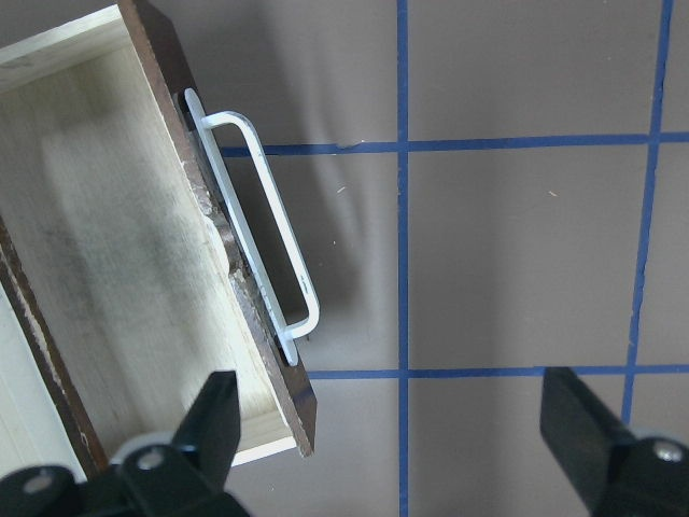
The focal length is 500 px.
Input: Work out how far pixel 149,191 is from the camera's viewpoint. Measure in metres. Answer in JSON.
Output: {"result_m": 0.41}
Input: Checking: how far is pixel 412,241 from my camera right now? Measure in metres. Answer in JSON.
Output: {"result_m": 0.50}
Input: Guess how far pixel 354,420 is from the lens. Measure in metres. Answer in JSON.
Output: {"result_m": 0.55}
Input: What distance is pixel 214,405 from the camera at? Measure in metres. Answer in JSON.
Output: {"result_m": 0.12}
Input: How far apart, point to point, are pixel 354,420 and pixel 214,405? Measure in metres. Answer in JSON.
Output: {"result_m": 0.45}
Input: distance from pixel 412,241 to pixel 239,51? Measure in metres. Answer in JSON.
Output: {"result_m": 0.24}
